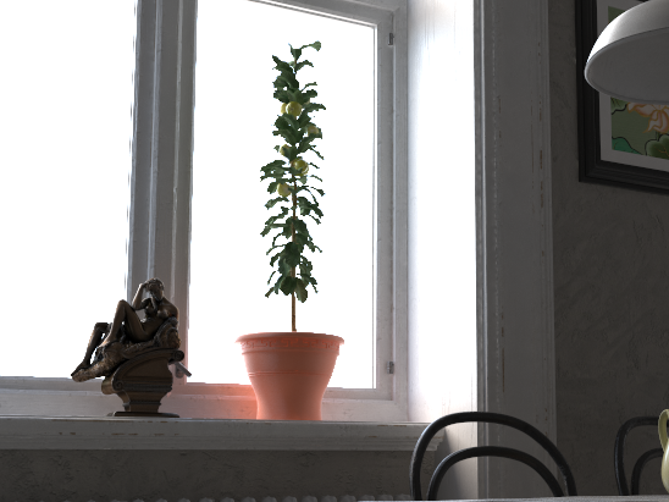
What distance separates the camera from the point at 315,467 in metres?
2.61

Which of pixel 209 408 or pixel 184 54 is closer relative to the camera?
pixel 209 408

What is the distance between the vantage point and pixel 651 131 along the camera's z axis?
2950mm

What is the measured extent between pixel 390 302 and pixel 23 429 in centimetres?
105

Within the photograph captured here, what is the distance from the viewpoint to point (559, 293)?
273 cm

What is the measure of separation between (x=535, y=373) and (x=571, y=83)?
80 centimetres

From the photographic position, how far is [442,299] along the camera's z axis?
2.78 m

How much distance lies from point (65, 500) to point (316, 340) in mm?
659

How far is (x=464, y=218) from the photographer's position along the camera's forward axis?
272 centimetres

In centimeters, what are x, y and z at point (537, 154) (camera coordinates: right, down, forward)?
(52, -25, 275)

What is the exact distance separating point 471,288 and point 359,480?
55 centimetres

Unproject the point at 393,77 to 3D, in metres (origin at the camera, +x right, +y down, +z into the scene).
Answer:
(0.17, -0.49, 3.10)

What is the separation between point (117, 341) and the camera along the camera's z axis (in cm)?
251

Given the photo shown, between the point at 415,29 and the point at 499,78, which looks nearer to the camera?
the point at 499,78

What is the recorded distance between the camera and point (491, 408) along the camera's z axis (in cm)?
256

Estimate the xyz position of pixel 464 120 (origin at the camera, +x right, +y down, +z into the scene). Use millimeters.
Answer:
(332, -333, 2767)

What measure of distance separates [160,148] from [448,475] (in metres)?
1.08

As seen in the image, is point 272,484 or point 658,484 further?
point 658,484

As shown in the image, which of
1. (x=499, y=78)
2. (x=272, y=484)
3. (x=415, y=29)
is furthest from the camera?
(x=415, y=29)

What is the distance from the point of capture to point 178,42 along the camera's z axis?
112 inches

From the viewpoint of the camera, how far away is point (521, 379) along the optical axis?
8.56 feet

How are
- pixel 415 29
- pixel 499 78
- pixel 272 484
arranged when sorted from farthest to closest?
pixel 415 29 > pixel 499 78 > pixel 272 484

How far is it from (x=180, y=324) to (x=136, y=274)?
0.16 m
